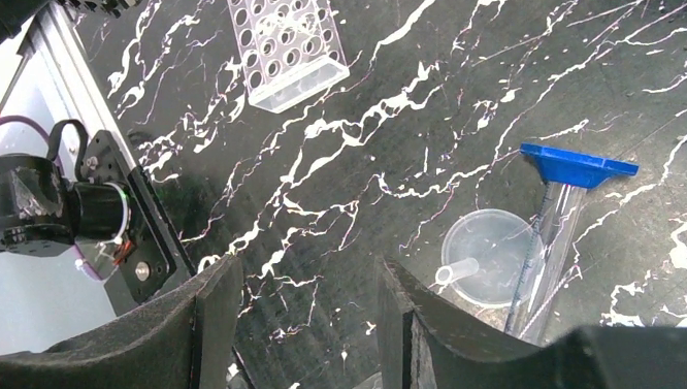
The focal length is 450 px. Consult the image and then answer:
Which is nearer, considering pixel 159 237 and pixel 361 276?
pixel 361 276

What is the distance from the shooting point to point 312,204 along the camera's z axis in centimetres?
36.1

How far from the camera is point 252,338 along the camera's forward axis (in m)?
0.385

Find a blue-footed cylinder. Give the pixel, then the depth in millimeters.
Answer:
[576, 164], 225 millimeters

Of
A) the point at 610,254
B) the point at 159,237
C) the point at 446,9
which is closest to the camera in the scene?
the point at 610,254

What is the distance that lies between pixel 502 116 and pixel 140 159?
0.367 metres

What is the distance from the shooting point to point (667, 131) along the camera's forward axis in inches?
9.81

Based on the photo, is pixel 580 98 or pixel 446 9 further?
pixel 446 9

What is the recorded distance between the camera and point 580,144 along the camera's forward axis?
0.885ft

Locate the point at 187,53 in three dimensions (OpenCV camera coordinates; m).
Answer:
(-0.156, -0.140, 0.444)

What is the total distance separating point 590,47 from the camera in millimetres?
270

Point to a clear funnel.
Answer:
(488, 254)

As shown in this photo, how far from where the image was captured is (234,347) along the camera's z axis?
39.6 centimetres

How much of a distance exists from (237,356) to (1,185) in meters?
0.246

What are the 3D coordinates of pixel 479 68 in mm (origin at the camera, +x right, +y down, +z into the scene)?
(89, -83, 301)

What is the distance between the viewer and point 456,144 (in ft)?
1.004

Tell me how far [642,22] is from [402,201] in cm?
17.4

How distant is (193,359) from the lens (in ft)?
0.299

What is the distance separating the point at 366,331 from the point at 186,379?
259 millimetres
